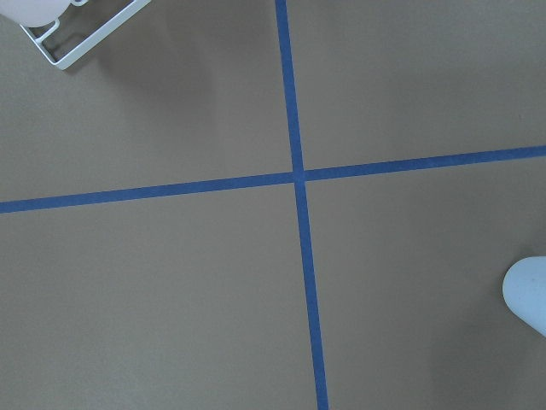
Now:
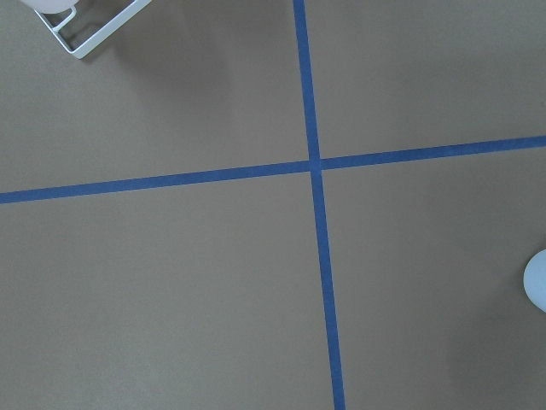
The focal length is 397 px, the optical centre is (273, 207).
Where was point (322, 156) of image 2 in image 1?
[305, 168]
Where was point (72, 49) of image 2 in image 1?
[55, 60]
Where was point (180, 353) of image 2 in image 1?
[164, 364]
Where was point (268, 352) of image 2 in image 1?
[252, 362]
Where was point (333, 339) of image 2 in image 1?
[318, 349]
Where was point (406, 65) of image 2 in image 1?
[387, 78]
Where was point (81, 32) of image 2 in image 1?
[65, 43]
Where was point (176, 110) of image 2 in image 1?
[160, 122]
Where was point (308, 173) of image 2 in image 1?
[292, 184]
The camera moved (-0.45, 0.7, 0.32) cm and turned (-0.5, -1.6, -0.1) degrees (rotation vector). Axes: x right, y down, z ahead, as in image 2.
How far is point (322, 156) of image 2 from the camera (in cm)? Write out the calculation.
In image 1: (305, 168)
Lens distortion: small
Corrected for the turn = (305, 168) rotated by (0.5, 1.6, 0.1) degrees = (316, 164)
Shift in y = 164 - 156 = 8 px, too small to triangulate
Depth ≈ 35.8 cm
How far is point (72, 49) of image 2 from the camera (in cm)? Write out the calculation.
In image 1: (55, 60)
Lens distortion: small
Corrected for the turn = (55, 60) rotated by (0.5, 1.6, 0.1) degrees = (69, 58)
Shift in y = 58 - 49 = 9 px, too small to triangulate
Depth ≈ 36.2 cm
